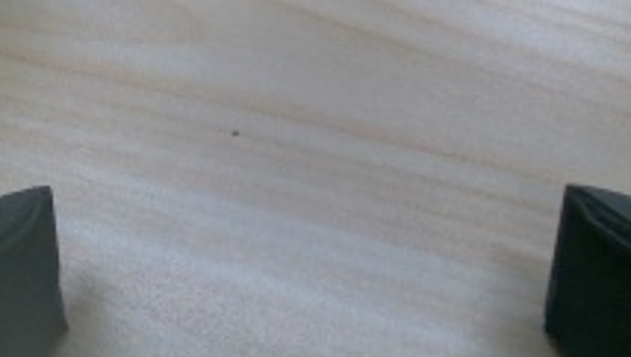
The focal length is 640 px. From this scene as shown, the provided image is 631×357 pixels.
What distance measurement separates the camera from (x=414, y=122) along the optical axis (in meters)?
0.161

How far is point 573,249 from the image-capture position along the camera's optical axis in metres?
0.099

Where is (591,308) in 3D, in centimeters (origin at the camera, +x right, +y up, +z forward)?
(3.9, -1.9, 9.6)

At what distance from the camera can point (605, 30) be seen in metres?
0.180

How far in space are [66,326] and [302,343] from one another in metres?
0.049

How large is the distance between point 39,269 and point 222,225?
0.186ft

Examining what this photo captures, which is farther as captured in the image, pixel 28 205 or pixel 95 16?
pixel 95 16

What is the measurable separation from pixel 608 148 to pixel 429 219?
4.9 cm

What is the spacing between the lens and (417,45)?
17.4 centimetres

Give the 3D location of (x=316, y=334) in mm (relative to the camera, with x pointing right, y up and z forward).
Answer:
(0, -32, 133)

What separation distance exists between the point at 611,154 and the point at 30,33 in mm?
153

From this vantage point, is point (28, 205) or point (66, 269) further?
point (66, 269)

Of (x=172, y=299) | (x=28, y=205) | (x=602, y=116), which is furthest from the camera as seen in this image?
(x=602, y=116)

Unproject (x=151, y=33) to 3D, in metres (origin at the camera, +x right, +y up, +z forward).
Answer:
(-0.045, 0.040, 0.172)

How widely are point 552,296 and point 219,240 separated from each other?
0.224 ft

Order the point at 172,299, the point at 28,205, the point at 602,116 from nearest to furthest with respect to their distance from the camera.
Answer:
the point at 28,205
the point at 172,299
the point at 602,116

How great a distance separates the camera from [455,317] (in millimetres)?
137

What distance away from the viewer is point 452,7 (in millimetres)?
182

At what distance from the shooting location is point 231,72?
16.7cm

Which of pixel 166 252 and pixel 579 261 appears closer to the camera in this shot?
pixel 579 261

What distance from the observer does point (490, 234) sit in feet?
0.483

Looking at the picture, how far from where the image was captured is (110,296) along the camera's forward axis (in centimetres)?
13.4

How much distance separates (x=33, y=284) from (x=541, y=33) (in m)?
0.145
